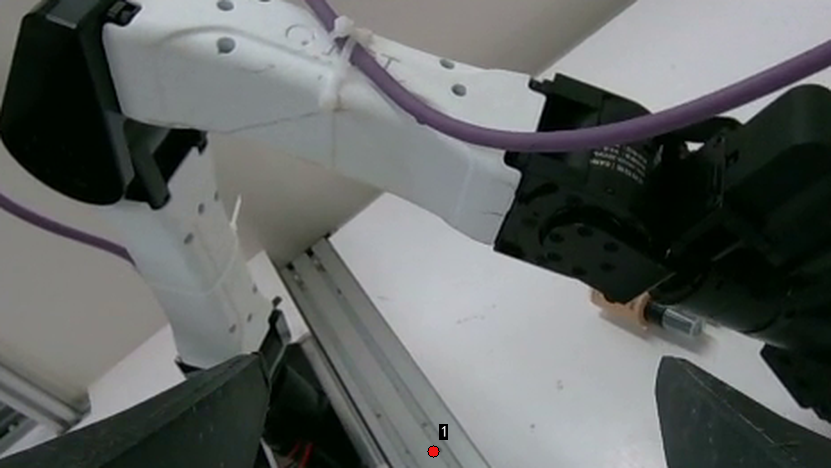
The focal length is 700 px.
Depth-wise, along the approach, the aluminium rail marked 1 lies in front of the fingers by 18 cm.
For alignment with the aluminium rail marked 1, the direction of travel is left.
